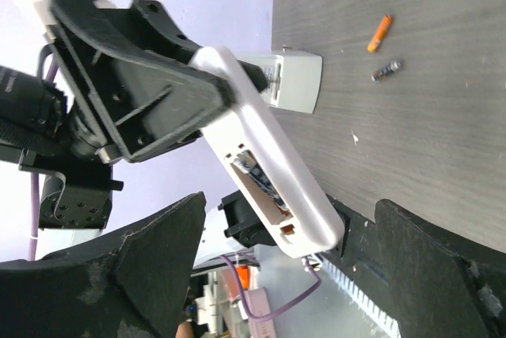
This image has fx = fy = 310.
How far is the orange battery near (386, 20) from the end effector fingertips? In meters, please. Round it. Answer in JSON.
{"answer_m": 0.28}
